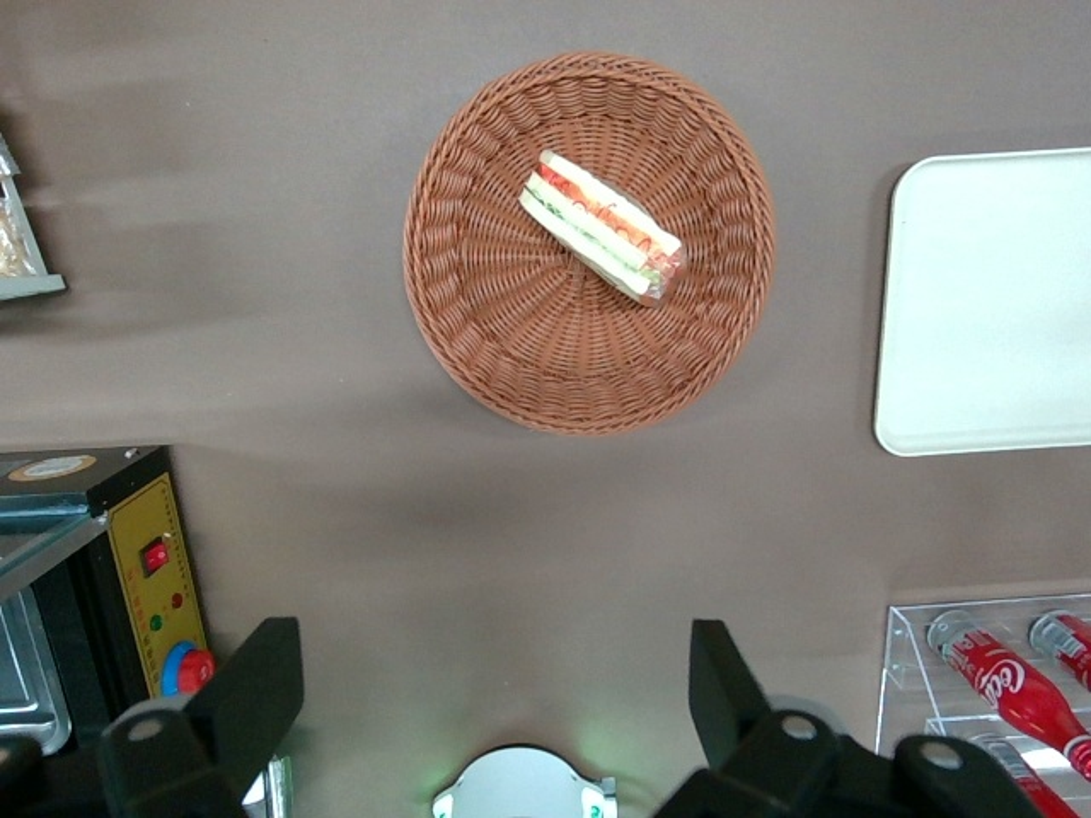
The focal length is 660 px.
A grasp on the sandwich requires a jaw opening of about 5.1 cm.
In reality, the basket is 29.2 cm wide.
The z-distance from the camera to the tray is 59.4 cm.
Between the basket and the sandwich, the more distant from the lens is the basket.
